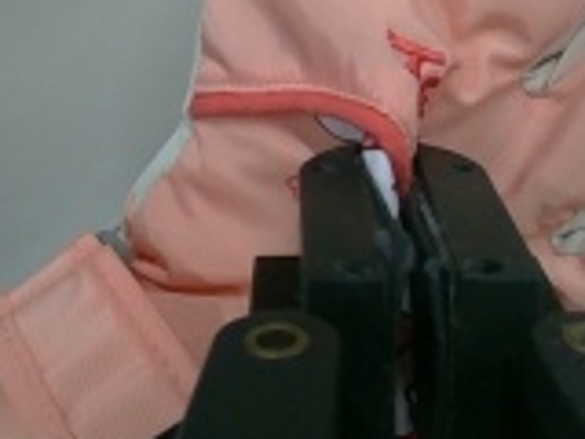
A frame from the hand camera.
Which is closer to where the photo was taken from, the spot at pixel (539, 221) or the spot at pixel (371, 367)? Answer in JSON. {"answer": "spot at pixel (371, 367)"}
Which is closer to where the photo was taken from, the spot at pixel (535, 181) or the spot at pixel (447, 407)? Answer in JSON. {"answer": "spot at pixel (447, 407)"}
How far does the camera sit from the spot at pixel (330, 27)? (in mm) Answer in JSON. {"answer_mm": 103}
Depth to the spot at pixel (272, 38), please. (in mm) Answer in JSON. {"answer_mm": 109}
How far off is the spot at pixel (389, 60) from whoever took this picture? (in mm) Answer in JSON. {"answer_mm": 102}
